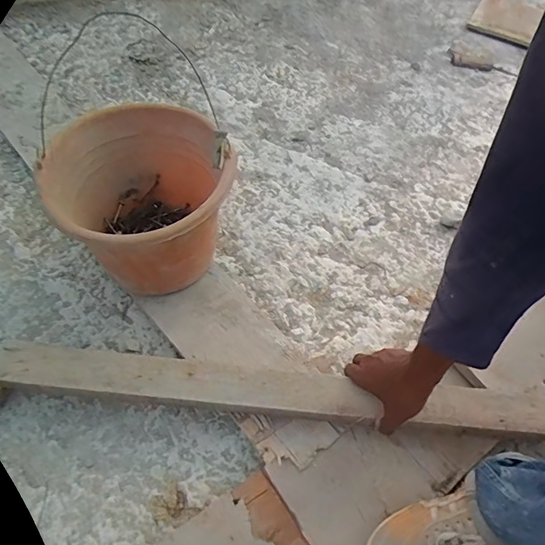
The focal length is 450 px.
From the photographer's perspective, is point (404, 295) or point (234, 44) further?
point (234, 44)

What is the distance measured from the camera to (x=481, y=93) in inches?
51.73

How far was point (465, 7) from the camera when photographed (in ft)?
5.641

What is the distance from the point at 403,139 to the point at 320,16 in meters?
0.645

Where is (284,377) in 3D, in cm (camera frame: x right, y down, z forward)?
(1.6, 14.3, 61.5)

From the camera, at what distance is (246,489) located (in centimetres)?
56.4

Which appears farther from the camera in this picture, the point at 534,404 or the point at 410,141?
the point at 410,141

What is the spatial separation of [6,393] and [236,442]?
0.307m

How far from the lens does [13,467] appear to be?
1.828ft

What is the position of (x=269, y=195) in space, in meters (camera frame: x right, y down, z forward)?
(-0.005, -0.154, 0.909)

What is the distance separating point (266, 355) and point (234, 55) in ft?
2.981

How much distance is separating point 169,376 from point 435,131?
3.098 ft

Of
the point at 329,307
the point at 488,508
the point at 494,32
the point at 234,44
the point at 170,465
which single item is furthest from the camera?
the point at 494,32

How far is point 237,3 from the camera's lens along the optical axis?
145.8 centimetres

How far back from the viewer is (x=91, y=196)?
68.2 centimetres

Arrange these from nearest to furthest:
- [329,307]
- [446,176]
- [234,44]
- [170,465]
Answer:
[170,465]
[329,307]
[446,176]
[234,44]

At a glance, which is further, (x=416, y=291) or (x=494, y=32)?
(x=494, y=32)

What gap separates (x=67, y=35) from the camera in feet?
3.061

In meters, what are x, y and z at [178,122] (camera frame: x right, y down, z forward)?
(-0.143, -0.229, 0.693)

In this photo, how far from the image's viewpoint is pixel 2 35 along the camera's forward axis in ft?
2.595

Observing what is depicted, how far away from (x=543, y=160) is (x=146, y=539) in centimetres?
56.7

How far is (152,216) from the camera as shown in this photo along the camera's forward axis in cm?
75.1

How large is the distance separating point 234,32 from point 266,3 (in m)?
0.270
